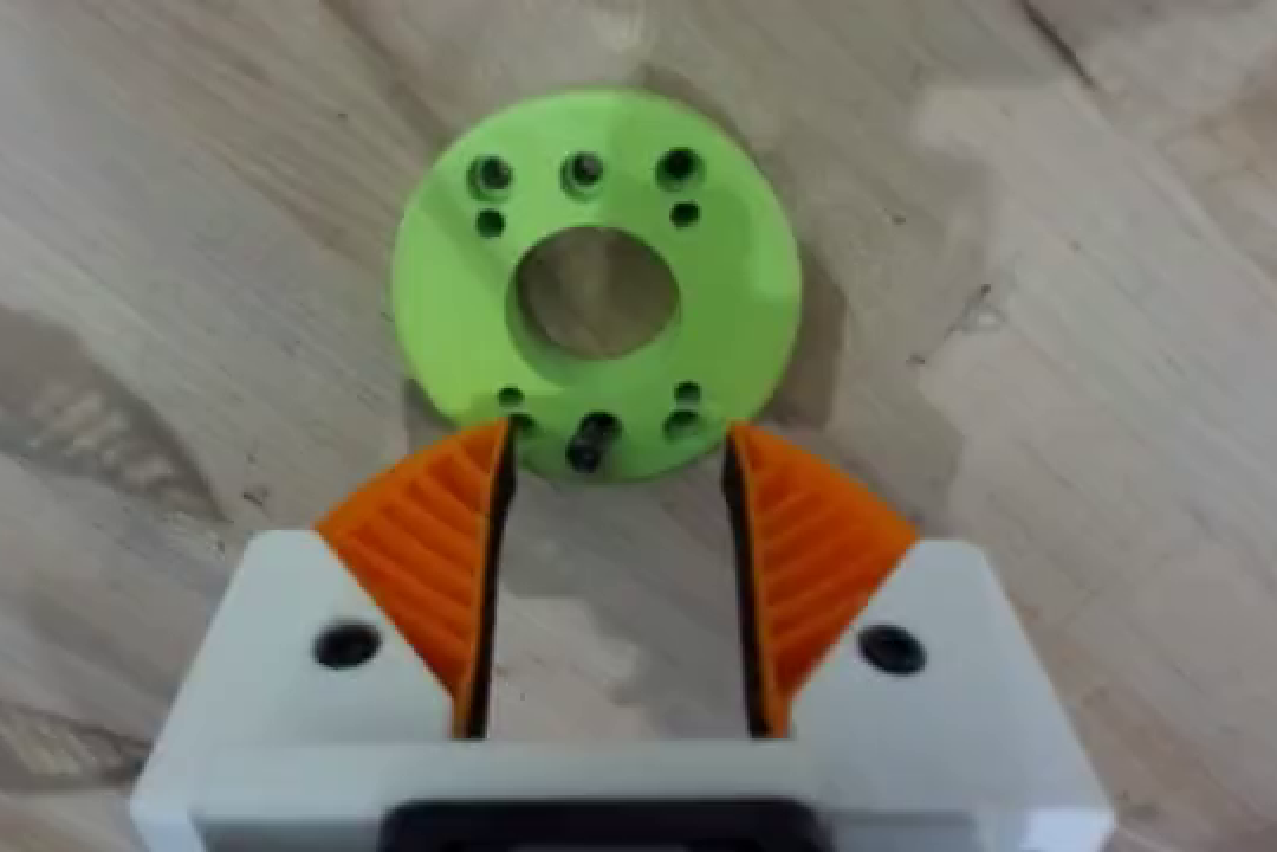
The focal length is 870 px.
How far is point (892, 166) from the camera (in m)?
0.187
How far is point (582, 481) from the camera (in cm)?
20.4
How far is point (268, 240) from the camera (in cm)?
20.3
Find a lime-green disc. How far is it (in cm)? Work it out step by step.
Location: (597, 157)
Edges: (393, 285), (798, 285)
Apparent span = 798 - 393 = 405 px
True span: about 8.6 cm
Depth = focal length * true span / apparent span = 870 * 8.6 / 405 = 18.5 cm
